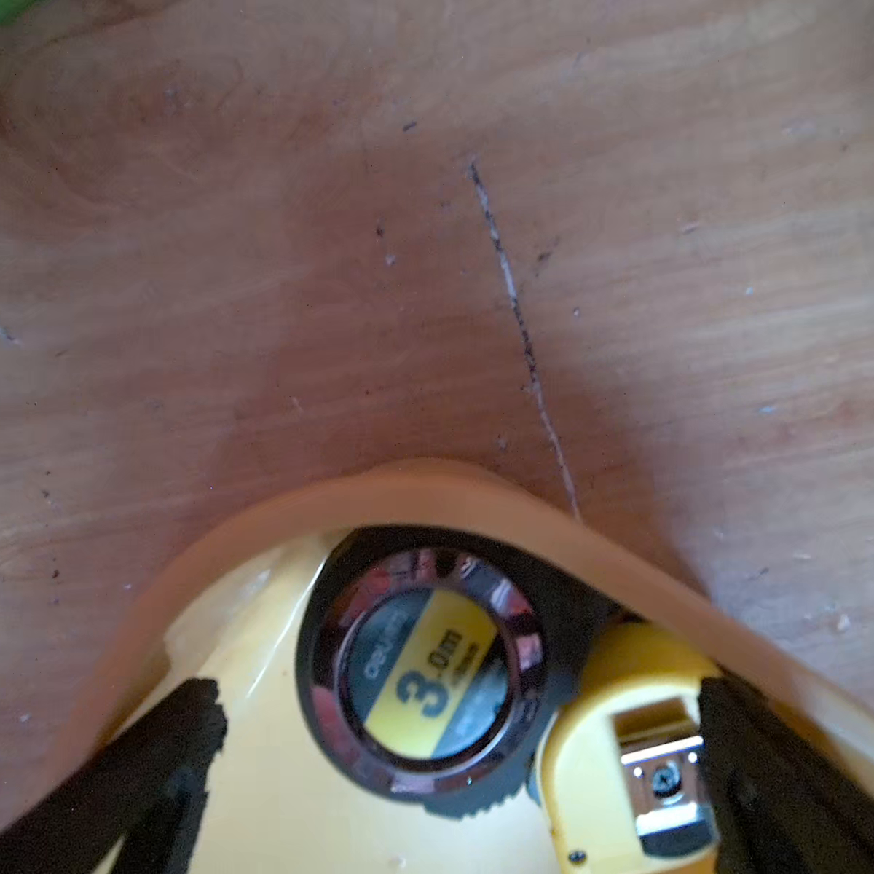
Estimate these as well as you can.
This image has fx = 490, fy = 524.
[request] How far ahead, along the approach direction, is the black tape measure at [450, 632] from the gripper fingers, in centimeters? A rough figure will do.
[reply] ~1 centimeter
